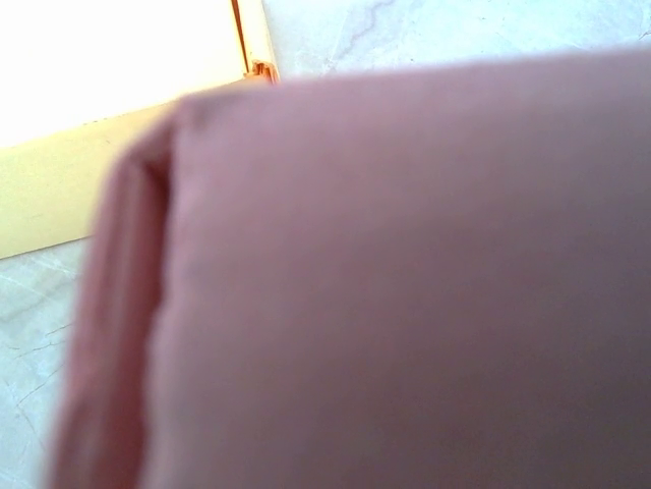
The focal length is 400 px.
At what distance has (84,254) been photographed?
0.125 m

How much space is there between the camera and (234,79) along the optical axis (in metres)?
0.089

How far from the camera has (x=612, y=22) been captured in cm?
13.0

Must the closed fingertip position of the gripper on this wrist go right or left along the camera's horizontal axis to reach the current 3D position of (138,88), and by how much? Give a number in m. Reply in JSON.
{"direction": "left", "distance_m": 0.042}

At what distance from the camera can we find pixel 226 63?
0.296ft

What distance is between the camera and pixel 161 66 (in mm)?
92

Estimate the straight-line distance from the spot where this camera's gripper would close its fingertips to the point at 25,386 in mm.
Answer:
91

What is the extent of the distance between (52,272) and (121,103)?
6.8 centimetres

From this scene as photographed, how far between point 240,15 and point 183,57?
0.017 metres

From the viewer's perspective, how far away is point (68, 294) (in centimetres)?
12.4

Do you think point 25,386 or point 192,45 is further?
point 25,386

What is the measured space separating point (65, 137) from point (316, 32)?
0.092 metres

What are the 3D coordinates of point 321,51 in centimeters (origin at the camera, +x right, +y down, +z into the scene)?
(0.1, -6.8, 13.9)

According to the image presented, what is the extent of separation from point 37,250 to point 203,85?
0.281 ft

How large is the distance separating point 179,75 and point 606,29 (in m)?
0.135

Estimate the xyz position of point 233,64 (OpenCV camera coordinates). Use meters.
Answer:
(-0.020, -0.041, 0.090)

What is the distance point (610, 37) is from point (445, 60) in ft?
0.175

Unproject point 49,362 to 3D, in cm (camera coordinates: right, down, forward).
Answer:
(-8.1, 3.5, 11.8)

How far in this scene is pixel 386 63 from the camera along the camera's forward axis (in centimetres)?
13.4

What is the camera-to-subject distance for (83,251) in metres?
0.126

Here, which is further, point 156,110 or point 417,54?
point 417,54

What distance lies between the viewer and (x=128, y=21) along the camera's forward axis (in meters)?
0.097

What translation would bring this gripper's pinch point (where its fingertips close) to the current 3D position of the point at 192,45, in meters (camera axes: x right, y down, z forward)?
(-0.031, -0.082, 0.000)

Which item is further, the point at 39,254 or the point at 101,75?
the point at 39,254
